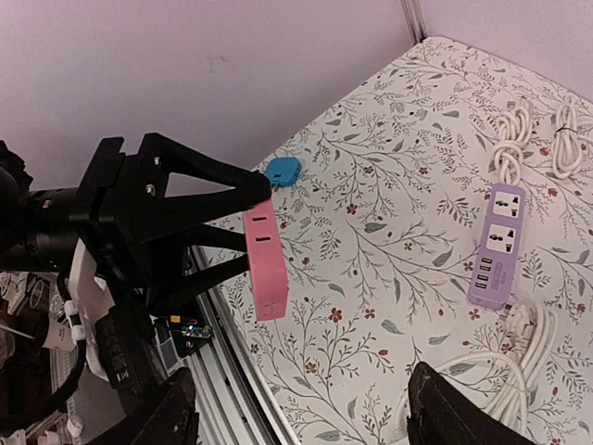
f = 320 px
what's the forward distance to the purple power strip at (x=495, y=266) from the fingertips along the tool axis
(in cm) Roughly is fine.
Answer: Roughly 20 cm.
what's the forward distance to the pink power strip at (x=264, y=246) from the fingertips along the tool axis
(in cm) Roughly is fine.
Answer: Roughly 8 cm.
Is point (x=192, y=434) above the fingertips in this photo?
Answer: No.
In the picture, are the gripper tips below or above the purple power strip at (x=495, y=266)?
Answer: Below.
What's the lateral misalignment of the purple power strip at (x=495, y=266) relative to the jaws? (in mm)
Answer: Right by 226 mm.
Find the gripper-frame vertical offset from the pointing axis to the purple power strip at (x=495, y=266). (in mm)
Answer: Down by 91 mm.
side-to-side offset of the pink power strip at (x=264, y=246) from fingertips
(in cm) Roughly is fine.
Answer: Left by 2 cm.
